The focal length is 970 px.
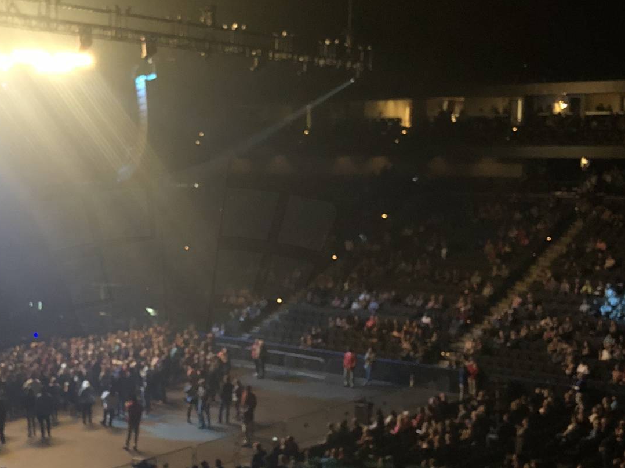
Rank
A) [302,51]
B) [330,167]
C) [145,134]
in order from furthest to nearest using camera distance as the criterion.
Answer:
[330,167], [145,134], [302,51]

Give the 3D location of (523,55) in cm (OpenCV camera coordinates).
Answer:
(649, -557, 3165)

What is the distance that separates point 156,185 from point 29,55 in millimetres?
9682

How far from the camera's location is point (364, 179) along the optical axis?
3385cm

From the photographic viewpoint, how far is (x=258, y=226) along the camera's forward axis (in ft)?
112

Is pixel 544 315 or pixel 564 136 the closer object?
pixel 544 315

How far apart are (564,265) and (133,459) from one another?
13.9 m

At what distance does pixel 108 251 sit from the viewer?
33816 mm

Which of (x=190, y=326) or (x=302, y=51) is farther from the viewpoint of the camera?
(x=190, y=326)

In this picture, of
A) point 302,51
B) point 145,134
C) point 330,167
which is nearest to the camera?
point 302,51

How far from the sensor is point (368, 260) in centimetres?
3110

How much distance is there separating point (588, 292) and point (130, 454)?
12.6 metres

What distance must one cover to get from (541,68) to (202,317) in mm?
13634

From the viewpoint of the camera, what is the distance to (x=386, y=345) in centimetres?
2531

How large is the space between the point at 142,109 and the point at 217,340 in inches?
283

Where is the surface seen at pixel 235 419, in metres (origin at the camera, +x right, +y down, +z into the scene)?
(-1.77, 4.27, 22.23)

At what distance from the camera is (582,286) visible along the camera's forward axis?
2551 centimetres

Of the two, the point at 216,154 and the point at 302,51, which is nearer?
the point at 302,51

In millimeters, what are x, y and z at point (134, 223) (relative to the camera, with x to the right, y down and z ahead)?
(-6333, -362, 34081)

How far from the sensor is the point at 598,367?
2173cm

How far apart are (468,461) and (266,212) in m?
19.0

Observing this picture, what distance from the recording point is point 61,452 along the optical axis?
18509mm

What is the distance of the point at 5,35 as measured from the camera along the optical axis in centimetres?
2209
